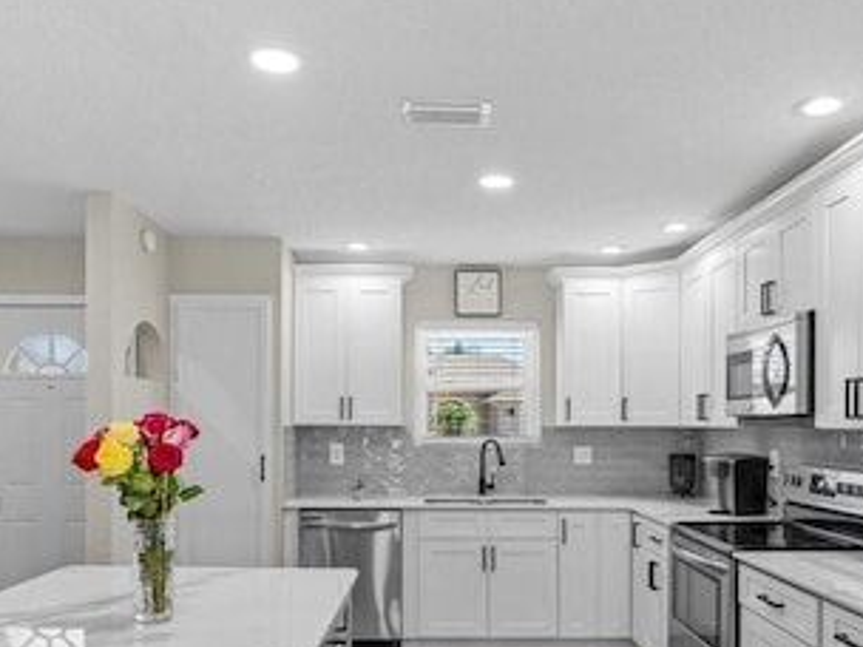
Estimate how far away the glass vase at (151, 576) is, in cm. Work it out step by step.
Opposite edges: (153, 518), (156, 622)
Physical size ≈ 25.6 cm
Size in the image = √((156 - 153)² + (622 - 518)²) = 104 px
Focal length ≈ 910 px
Distance from the camera = focal length × physical size / size in the image = 910 × 25.6 / 104 = 224.0 cm
